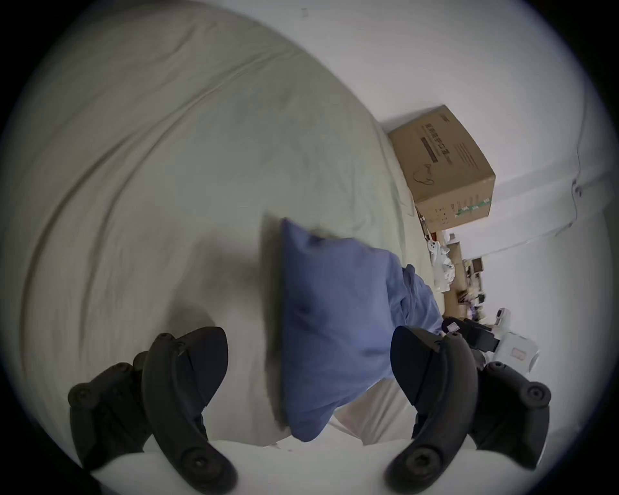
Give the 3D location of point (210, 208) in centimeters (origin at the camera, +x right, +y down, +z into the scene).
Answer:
(-7.1, -2.9, 11.6)

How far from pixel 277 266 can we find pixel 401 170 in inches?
38.41

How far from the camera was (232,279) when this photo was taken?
118mm

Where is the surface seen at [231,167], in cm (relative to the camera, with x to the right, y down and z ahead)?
(-6.6, -6.8, 13.7)

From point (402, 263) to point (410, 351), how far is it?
1.141ft

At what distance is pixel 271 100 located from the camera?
7.93 inches

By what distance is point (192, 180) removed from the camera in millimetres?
110

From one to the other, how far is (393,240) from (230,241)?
0.352 meters

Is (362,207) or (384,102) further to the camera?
(384,102)

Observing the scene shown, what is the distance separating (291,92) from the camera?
250mm

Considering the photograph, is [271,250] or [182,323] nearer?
[182,323]

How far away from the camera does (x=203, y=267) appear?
0.106m

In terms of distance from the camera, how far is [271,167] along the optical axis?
17.0cm

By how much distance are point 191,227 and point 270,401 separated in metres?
0.141

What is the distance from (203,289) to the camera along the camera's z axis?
0.102 m

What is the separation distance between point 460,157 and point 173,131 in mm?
1141

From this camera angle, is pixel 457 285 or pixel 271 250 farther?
pixel 457 285

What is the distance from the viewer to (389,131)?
1.018 m

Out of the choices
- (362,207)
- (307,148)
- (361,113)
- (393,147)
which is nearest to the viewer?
(307,148)

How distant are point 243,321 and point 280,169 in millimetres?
148

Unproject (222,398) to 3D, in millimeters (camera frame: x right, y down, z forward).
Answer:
(-57, 99, 85)

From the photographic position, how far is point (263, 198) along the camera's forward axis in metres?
0.154

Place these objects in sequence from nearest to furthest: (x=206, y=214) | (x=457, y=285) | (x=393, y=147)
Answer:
(x=206, y=214) < (x=393, y=147) < (x=457, y=285)
